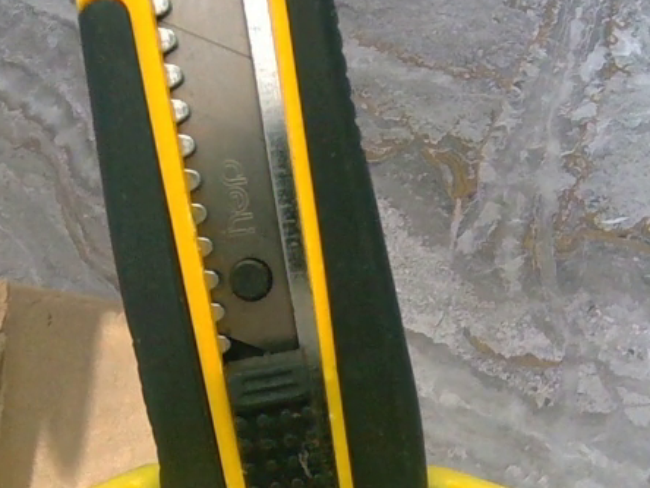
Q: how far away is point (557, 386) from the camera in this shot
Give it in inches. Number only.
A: 9.2
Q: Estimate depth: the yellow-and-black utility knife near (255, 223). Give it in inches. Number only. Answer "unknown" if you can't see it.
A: 2.9
